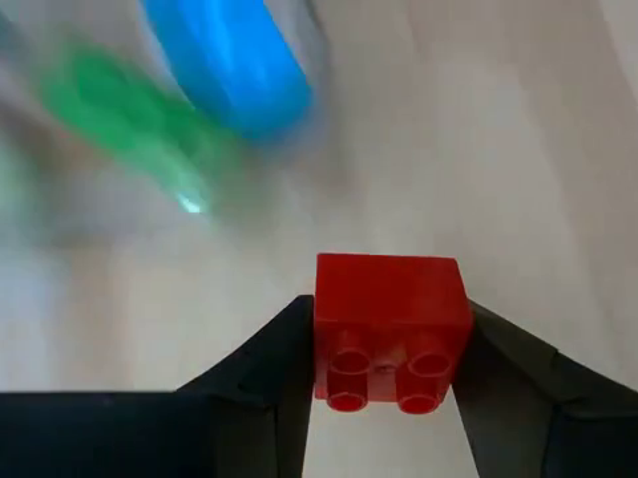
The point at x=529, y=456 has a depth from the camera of 0.064m.
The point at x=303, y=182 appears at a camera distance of 0.232m.
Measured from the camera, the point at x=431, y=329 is 0.083m away.
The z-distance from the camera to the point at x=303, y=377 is 0.082m.
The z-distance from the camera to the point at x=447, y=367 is 0.086m.
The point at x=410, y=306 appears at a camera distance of 0.085m.
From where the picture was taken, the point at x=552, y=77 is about 0.217m away.
